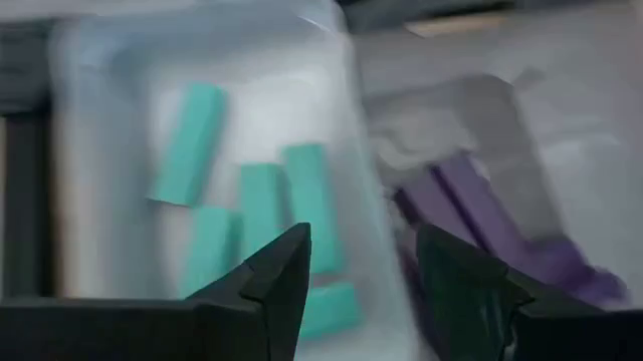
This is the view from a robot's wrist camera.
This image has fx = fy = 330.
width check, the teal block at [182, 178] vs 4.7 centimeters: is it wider no
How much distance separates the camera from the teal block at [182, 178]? around 19.2 centimeters
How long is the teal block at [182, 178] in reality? around 7.8 centimeters
